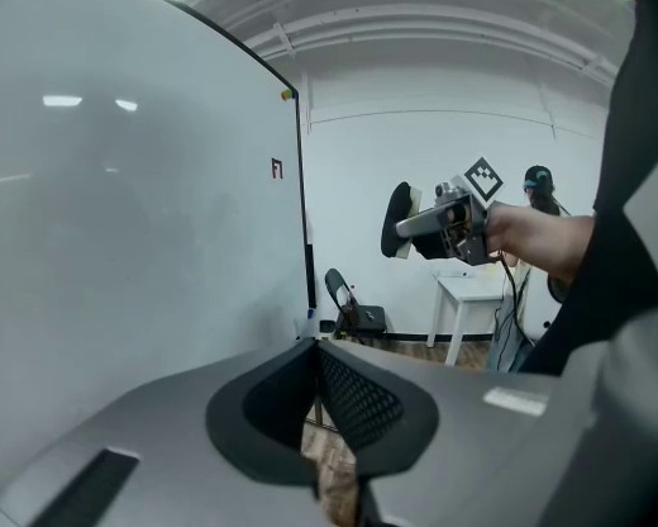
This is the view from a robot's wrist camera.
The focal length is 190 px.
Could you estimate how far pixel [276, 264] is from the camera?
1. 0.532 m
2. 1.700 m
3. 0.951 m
1
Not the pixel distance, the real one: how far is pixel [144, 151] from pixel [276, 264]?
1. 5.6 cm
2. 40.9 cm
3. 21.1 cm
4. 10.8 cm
2
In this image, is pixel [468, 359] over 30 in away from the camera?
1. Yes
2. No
1
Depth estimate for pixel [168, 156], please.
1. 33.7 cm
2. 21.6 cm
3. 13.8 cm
2
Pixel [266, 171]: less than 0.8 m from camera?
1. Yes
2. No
1
